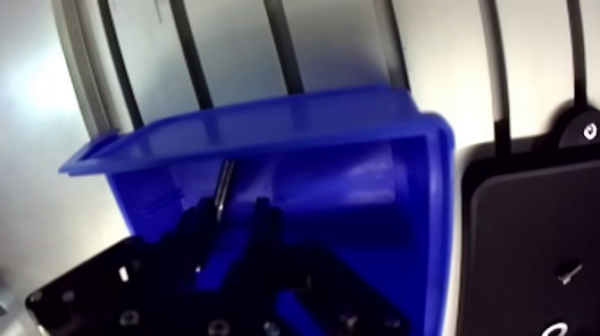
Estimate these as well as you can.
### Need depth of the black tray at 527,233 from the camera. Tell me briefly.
Looks like 6.3 in.

